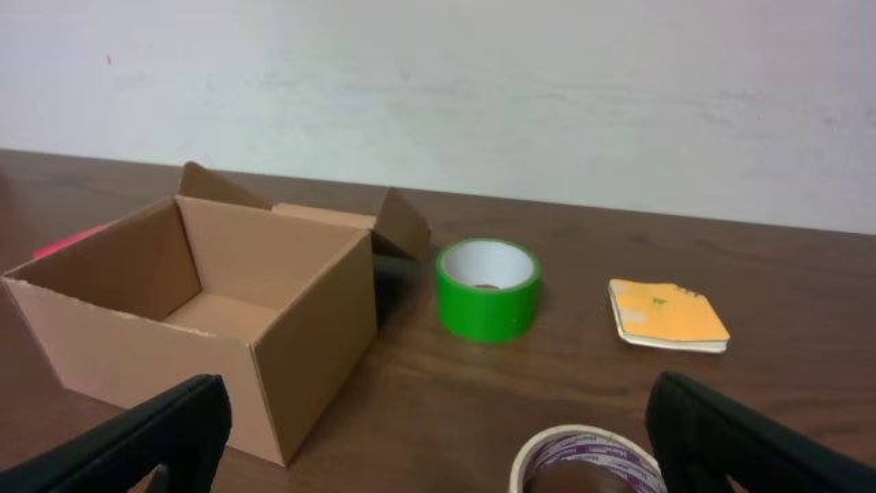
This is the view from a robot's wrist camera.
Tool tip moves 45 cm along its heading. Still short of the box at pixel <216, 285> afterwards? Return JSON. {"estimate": false}
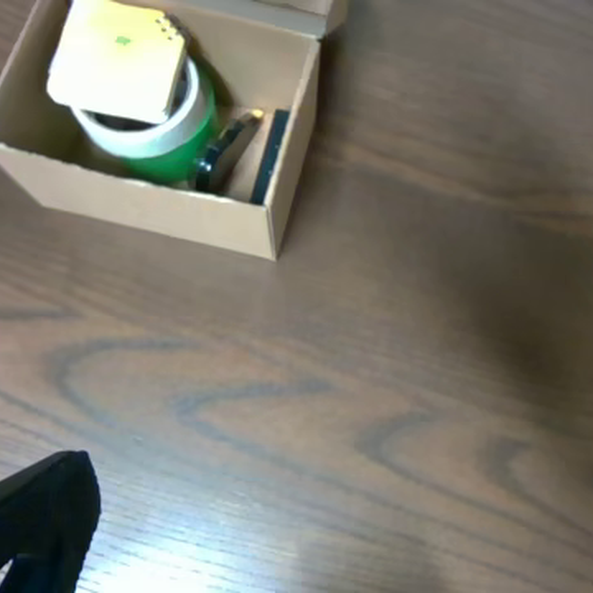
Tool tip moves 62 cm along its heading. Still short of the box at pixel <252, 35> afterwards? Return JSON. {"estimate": false}
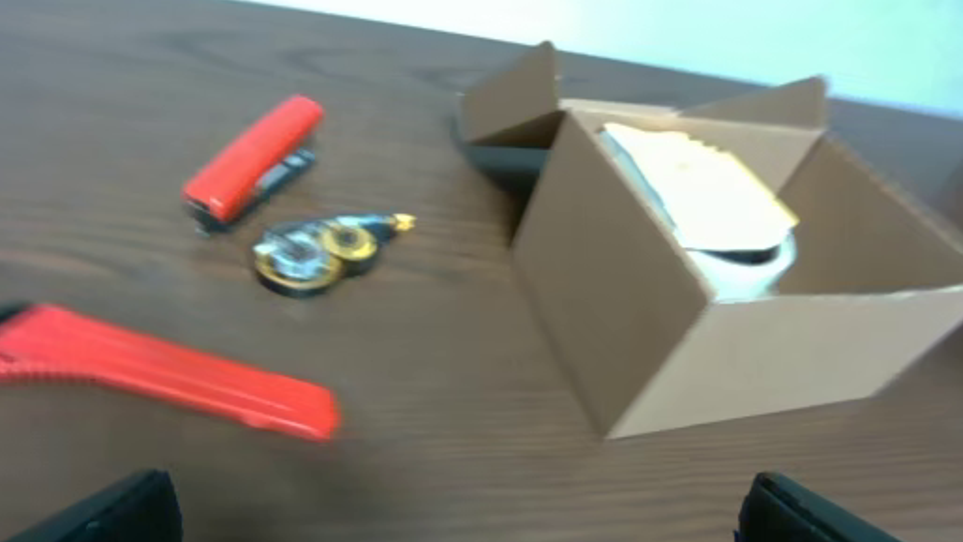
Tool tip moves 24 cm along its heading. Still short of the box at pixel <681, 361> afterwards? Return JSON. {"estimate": false}
